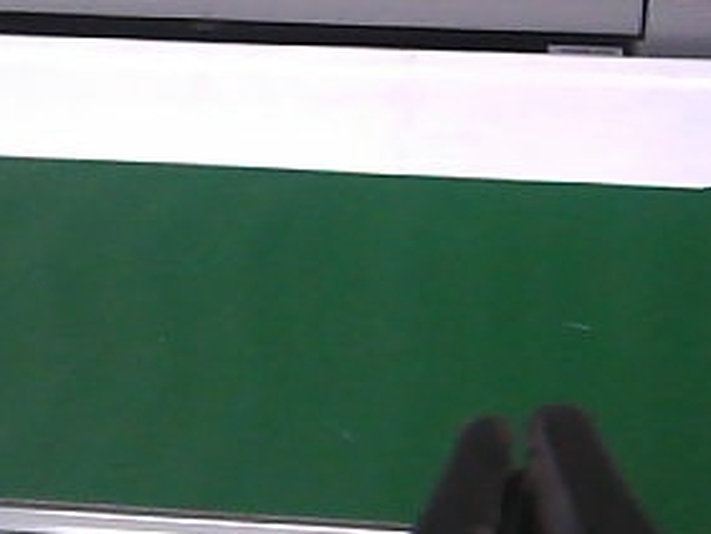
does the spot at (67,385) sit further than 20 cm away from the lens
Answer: yes
